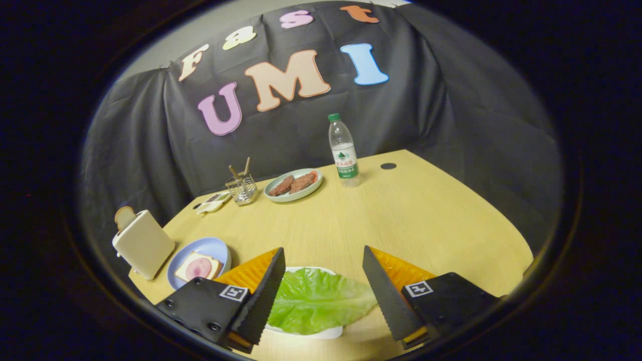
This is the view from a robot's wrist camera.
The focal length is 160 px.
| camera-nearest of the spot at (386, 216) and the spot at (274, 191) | the spot at (386, 216) |
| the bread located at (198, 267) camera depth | 24.1 cm |
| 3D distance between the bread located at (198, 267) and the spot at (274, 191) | 36.9 cm |
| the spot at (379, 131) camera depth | 66.2 cm |
